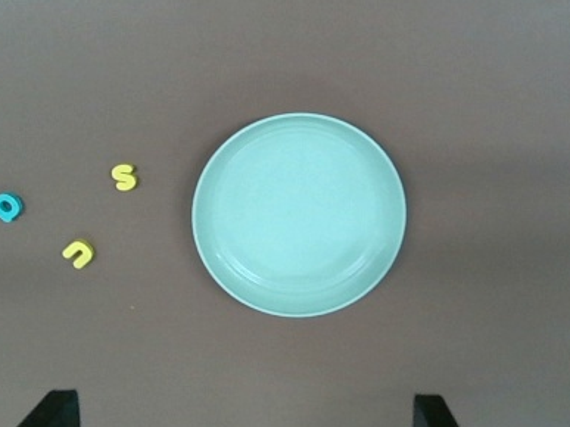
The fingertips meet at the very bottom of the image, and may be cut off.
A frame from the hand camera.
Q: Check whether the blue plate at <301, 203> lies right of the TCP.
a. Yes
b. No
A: a.
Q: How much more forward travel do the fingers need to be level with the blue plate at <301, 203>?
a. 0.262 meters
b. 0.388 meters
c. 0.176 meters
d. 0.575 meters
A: b.
